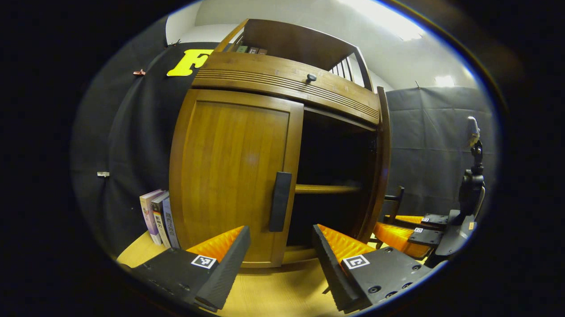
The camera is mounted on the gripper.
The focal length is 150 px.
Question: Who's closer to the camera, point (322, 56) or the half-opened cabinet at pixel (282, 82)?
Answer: half-opened cabinet at pixel (282, 82)

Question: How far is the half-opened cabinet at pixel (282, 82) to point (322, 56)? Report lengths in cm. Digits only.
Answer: 59.6

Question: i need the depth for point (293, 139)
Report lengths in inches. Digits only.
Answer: 12.1

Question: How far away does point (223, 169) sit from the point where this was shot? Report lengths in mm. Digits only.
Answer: 270

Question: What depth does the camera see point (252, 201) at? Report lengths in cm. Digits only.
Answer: 28.6

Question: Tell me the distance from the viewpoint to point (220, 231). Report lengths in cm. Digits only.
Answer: 26.5

